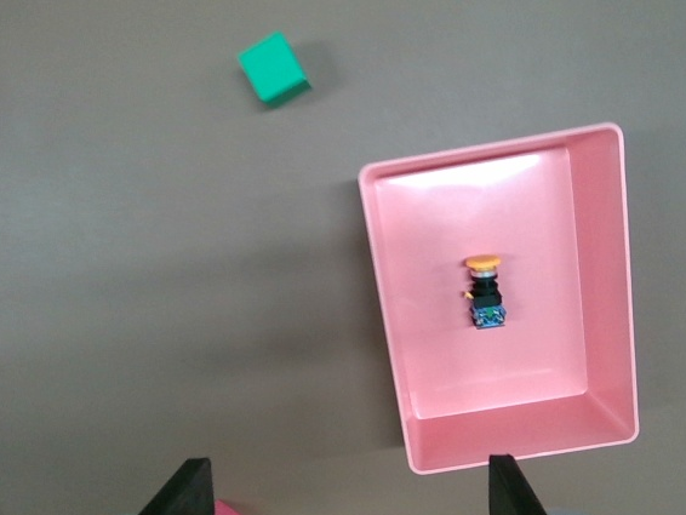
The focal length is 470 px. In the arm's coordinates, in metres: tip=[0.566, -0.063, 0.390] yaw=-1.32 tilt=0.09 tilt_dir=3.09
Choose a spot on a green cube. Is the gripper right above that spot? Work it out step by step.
Green cube: pixel (275, 73)
Going straight down, the gripper lands at: (376, 292)
Error right in the picture: about -0.097 m
Error up in the picture: about 0.211 m
Picture right, in the arm's axes = (cos(yaw), sin(yaw)) = (cos(-1.32), sin(-1.32)) = (0.248, -0.969)
Picture up, in the arm's axes = (-sin(yaw), cos(yaw)) = (0.969, 0.248)
Move = error right * picture right + error up * picture up = -0.097 * (0.248, -0.969) + 0.211 * (0.969, 0.248) = (0.180, 0.146) m
Goal = tip + move = (0.566, -0.063) + (0.180, 0.146) = (0.746, 0.083) m
Distance to move = sqrt(0.180^2 + 0.146^2) = 0.232 m
Lined up (within 0.02 m)? 0.232 >= 0.02, so no
